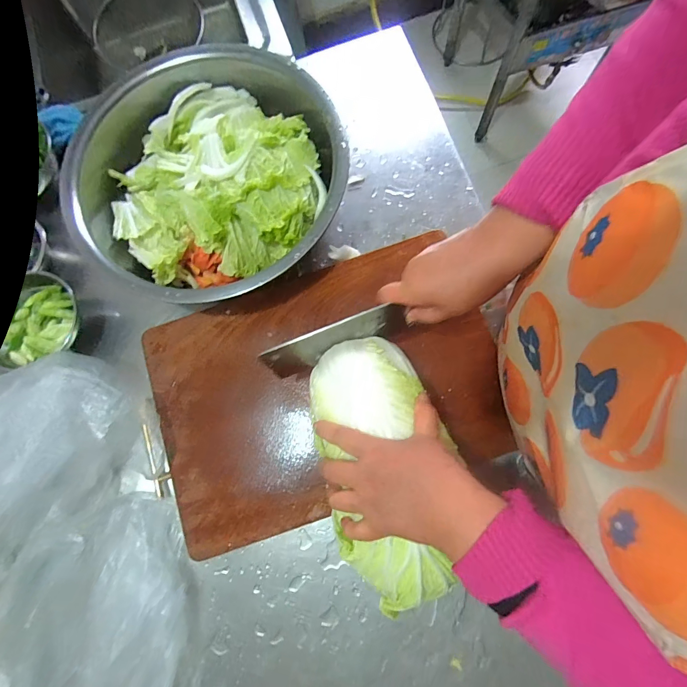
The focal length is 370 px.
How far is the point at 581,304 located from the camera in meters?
0.217

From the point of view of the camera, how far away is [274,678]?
0.463m

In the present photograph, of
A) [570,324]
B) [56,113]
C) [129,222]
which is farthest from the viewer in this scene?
[56,113]

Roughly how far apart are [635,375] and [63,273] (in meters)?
0.769

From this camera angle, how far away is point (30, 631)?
0.369 metres

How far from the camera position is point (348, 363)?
1.286 ft

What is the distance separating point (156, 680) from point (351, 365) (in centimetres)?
42.9

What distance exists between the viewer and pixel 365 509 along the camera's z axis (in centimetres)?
33.7

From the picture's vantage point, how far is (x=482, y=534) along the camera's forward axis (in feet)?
0.858

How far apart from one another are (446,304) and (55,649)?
0.522m

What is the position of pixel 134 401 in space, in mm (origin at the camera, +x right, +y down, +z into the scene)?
(-261, 73, 459)

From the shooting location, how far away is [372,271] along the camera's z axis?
53.4cm

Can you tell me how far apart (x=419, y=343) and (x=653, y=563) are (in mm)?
358

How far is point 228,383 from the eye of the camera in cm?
51.4

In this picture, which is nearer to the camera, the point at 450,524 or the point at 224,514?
the point at 450,524

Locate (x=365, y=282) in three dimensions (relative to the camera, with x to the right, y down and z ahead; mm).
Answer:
(31, -89, 532)

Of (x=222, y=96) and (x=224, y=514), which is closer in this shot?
(x=224, y=514)

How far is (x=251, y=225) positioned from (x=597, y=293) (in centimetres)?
41.6

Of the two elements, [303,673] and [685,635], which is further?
[303,673]

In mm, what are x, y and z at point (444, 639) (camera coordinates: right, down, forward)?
(126, 371, 460)

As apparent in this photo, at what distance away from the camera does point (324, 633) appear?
0.468 meters

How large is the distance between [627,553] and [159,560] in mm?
481

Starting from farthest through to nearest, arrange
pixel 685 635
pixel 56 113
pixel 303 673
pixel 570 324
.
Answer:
pixel 56 113, pixel 303 673, pixel 570 324, pixel 685 635
